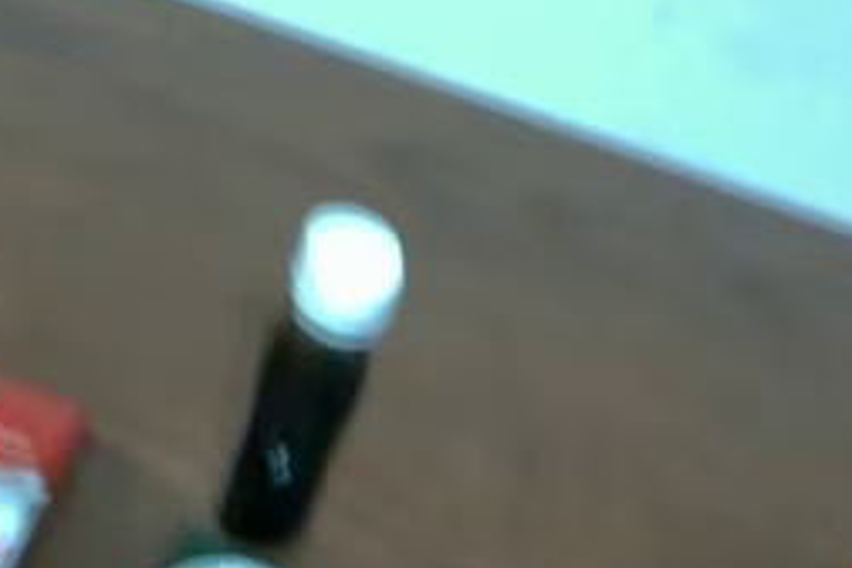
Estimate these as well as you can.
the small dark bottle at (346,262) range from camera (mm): 307
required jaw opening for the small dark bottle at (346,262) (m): 0.029
